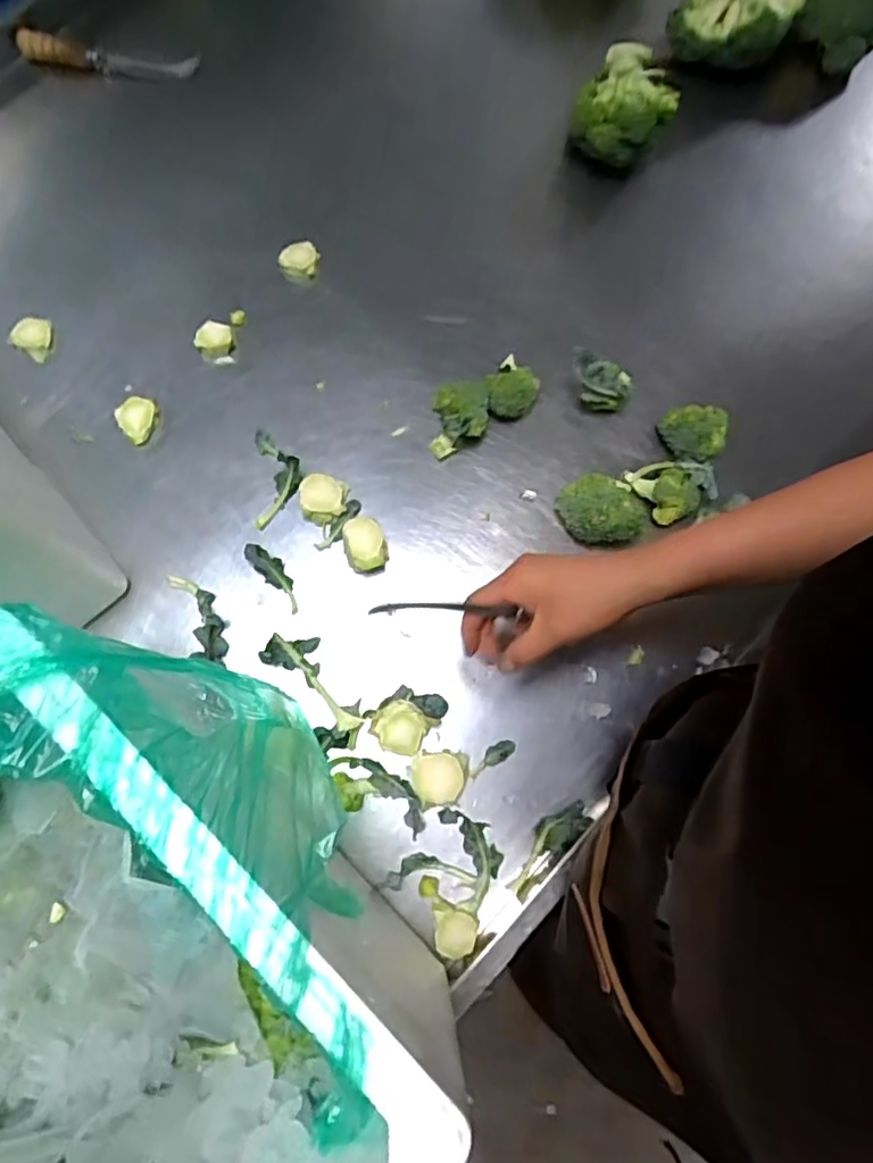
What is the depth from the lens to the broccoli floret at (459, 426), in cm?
71.2
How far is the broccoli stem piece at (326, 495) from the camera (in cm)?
70.0
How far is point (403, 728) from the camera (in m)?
0.63
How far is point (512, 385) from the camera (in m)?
0.70
